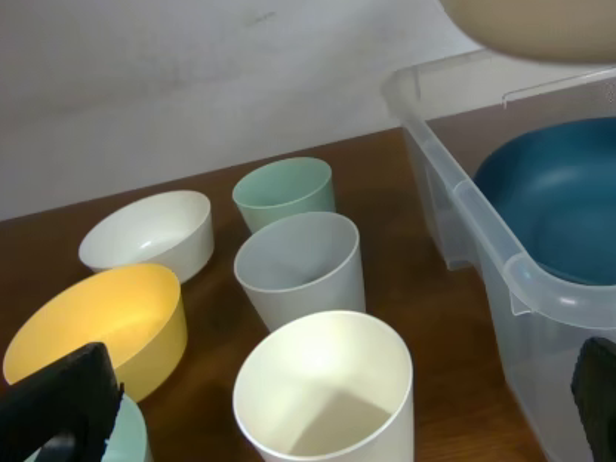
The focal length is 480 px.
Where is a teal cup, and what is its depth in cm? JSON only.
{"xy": [285, 188], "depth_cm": 39.9}
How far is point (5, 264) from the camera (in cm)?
52.8
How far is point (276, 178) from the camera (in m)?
0.40
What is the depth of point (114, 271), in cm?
37.7
